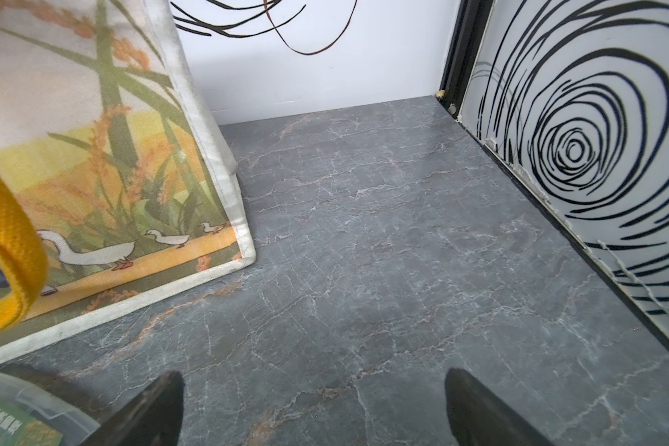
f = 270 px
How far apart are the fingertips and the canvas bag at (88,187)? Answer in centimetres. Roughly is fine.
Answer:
17cm.
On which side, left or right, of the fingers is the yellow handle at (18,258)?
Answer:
Left.
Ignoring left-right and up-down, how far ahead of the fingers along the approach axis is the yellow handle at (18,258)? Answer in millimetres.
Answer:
37mm.
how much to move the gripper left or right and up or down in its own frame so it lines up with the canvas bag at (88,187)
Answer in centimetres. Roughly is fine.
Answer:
Left by 14cm, up by 4cm.
